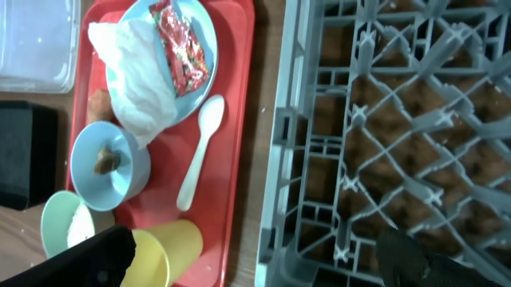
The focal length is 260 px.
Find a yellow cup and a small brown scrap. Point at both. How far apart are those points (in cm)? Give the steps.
Yellow cup: pixel (172, 247), depth ≈ 27.6 cm
Small brown scrap: pixel (104, 160), depth ≈ 35.6 cm
Difference in the image plane ≈ 14.7 cm
Depth difference = 35.6 - 27.6 = 8.0 cm
Straight-line distance = √(difference in the image plane² + depth difference²) = √(14.7² + 8.0²) = 16.7 cm
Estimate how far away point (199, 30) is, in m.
0.335
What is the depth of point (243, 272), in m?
0.315
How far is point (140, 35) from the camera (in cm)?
32.5
